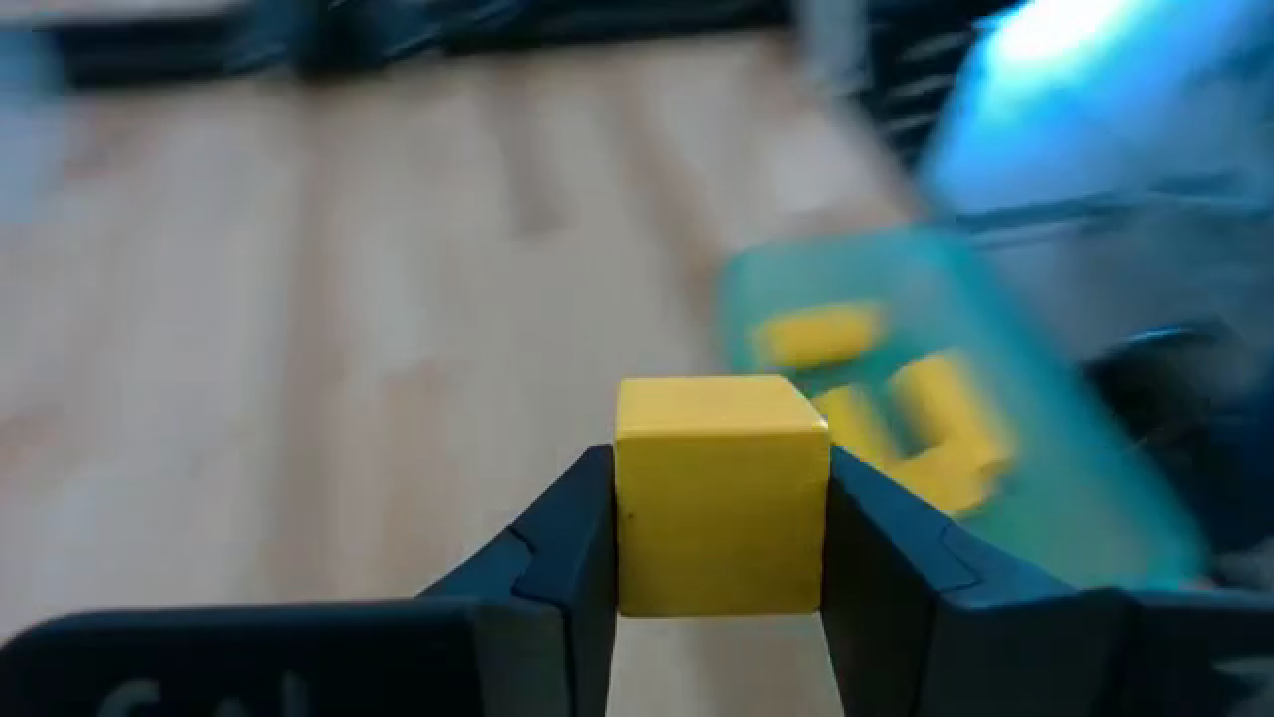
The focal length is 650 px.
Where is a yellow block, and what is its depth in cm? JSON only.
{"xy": [723, 445], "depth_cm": 8.8}
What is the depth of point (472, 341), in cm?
34.8
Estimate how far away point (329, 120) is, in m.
0.457
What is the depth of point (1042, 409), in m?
0.317
